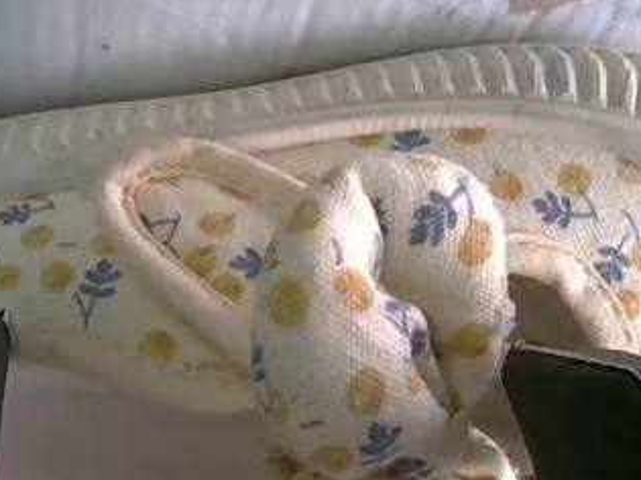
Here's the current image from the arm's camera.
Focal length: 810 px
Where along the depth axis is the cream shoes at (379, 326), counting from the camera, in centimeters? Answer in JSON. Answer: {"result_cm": 9.1}
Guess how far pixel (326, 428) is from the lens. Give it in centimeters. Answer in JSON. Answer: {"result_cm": 9.0}
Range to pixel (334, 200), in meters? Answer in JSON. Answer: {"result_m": 0.097}
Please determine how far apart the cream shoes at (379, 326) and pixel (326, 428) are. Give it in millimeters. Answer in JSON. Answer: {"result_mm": 13}
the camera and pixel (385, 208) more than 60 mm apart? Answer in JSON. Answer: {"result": true}
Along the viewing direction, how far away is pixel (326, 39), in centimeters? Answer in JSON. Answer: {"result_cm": 14.5}
